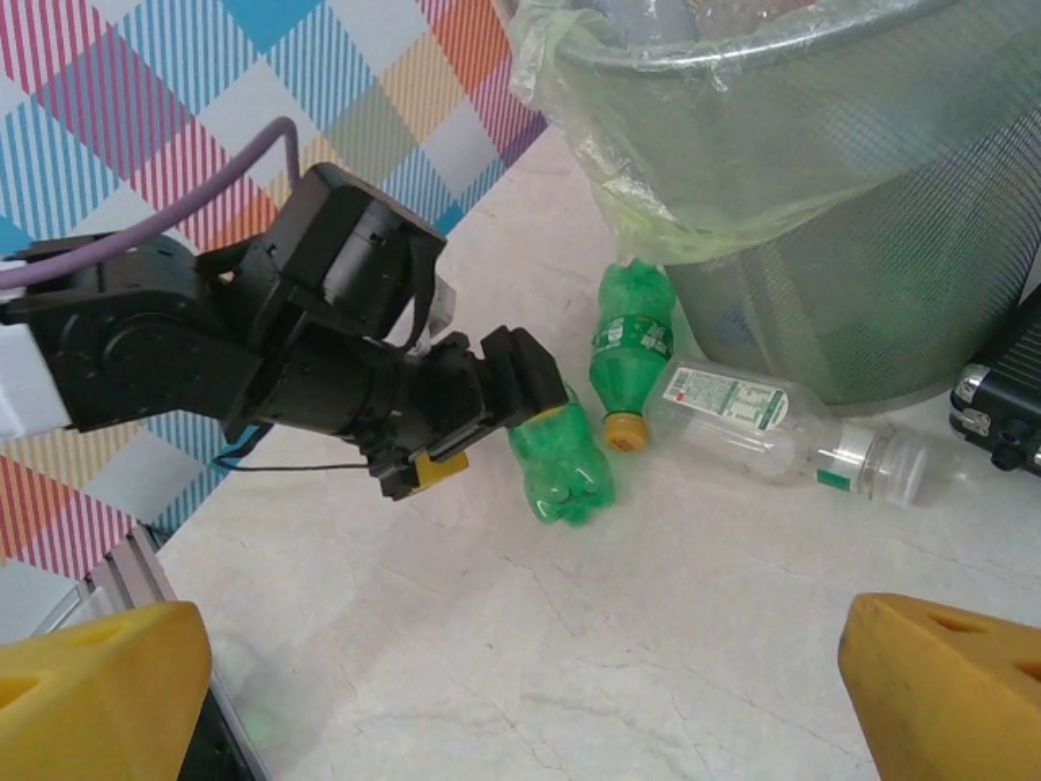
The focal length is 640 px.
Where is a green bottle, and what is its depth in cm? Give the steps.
Pixel: (570, 484)
Endpoints: (525, 479), (596, 447)
Size in pixels = √((596 - 525)² + (479 - 447)²) = 78 px
True size ≈ 5.6 cm
Depth = focal length × true size / size in pixels = 640 × 5.6 / 78 = 45.9 cm
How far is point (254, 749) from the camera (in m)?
0.477
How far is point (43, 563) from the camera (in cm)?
65.0
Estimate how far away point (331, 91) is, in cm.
65.9
